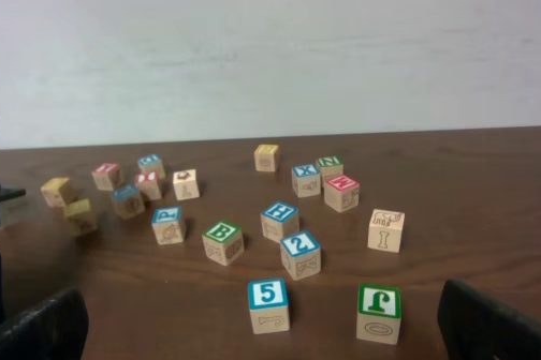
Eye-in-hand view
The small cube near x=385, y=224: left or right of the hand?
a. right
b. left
a
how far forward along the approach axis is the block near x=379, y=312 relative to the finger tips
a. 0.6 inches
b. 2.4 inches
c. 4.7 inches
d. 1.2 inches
c
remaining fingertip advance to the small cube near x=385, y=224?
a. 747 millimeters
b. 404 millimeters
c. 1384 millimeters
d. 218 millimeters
d
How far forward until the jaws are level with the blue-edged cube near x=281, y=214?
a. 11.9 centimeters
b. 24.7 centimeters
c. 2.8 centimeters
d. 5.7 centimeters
b
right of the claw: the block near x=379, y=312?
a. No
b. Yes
b
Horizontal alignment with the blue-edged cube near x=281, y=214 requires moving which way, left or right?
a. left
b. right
b
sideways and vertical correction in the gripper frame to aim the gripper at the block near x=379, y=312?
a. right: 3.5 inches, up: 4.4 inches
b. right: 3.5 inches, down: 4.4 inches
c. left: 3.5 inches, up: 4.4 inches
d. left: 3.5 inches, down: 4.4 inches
b
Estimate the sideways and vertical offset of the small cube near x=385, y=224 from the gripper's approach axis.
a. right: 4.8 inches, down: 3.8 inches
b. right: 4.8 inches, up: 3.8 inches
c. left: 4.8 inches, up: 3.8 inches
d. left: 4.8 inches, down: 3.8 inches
a
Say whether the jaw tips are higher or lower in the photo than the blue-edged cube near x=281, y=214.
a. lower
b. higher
a
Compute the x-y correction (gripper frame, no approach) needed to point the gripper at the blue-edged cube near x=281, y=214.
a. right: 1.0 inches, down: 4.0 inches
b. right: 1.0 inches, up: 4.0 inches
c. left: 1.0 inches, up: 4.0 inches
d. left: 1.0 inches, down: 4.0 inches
a
